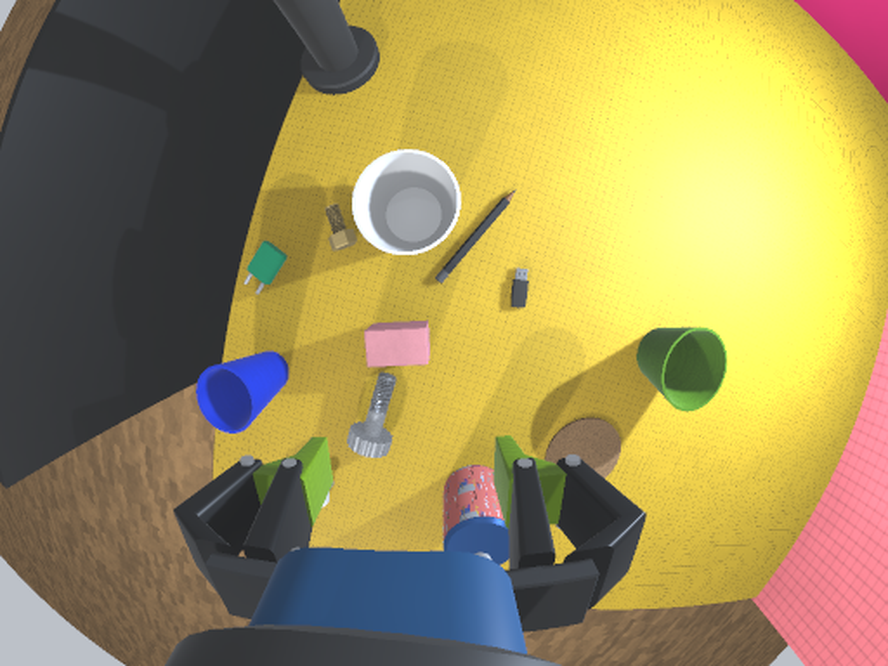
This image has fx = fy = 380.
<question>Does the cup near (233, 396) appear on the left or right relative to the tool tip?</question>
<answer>Left.</answer>
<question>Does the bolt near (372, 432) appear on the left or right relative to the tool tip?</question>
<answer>Left.</answer>
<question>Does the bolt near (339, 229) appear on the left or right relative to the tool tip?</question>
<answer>Left.</answer>
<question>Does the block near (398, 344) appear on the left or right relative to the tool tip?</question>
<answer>Left.</answer>
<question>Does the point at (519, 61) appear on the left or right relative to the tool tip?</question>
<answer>Right.</answer>
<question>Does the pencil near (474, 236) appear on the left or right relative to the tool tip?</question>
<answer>Right.</answer>
